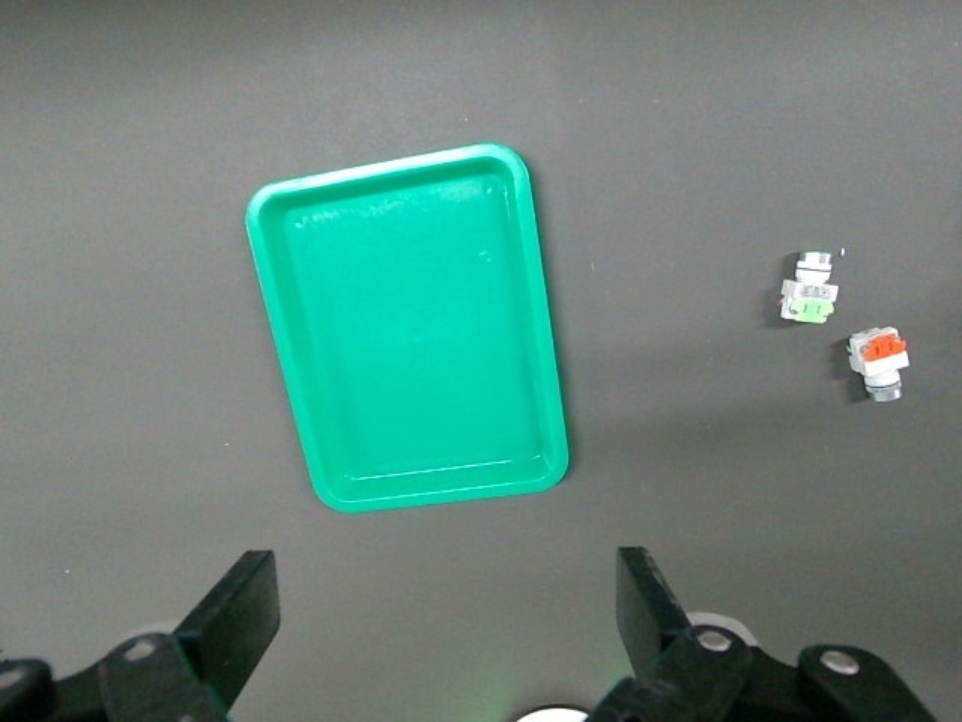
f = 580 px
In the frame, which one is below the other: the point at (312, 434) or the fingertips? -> The fingertips.
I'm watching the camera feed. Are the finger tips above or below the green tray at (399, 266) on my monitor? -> Below.
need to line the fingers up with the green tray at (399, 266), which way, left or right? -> Left.
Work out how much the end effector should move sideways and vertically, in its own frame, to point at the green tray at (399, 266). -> 7.4 cm to the left / 12.4 cm up.
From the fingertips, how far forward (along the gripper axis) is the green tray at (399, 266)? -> About 41.3 cm.
